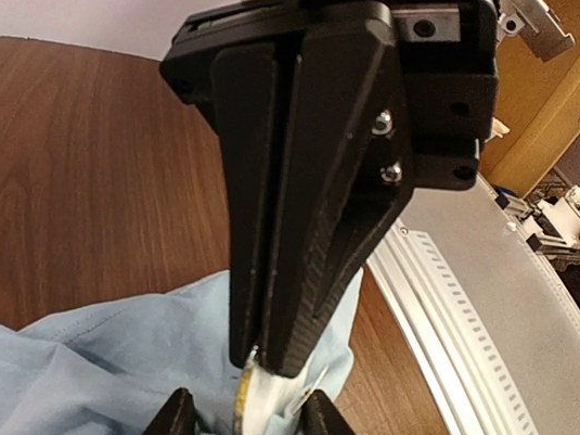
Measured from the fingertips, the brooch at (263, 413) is 16 mm away.
